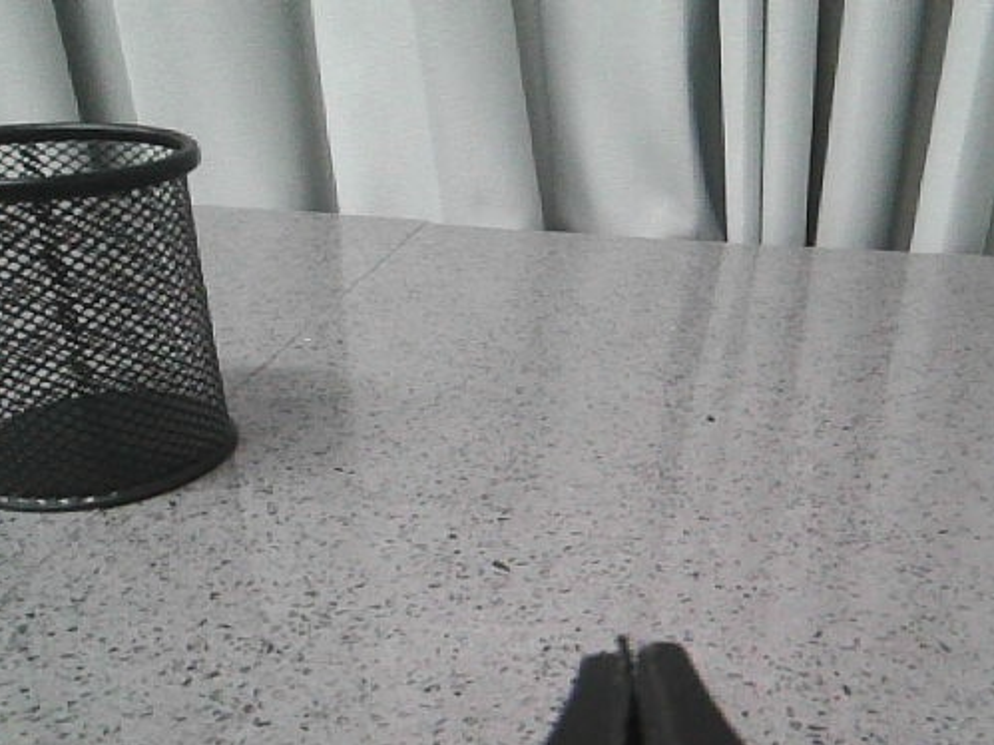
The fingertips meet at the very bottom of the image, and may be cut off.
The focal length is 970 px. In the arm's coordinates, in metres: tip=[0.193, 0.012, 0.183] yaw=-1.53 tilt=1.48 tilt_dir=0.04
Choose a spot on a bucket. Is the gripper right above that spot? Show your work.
Bucket: pixel (92, 319)
Going straight down, the gripper lands: below the image
Gap right in the image ≈ -0.147 m
Gap up in the image ≈ 0.170 m
Image right, in the arm's axes = (cos(yaw), sin(yaw)) = (cos(-1.53), sin(-1.53)) = (0.041, -0.999)
Image up, in the arm's axes = (-sin(yaw), cos(yaw)) = (0.999, 0.041)
Move = gap right × image right + gap up × image up = -0.147 × (0.041, -0.999) + 0.170 × (0.999, 0.041) = (0.164, 0.154) m
Target = tip + move = (0.193, 0.012) + (0.164, 0.154) = (0.357, 0.166) m
Distance to move = √(0.164² + 0.154²) = 0.225 m
Lined up (within 0.02 m)? 0.225 ≥ 0.02, so no
